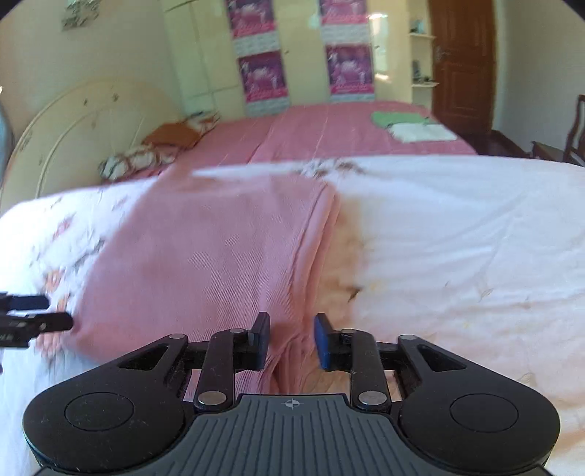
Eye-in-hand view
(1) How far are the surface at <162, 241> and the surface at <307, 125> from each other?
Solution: Approx. 124.8 centimetres.
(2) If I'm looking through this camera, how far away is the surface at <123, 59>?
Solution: Approx. 122.5 centimetres.
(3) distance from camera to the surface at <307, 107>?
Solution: Approx. 159.7 centimetres.
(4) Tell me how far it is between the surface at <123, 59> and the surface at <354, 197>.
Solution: Approx. 196.4 centimetres.
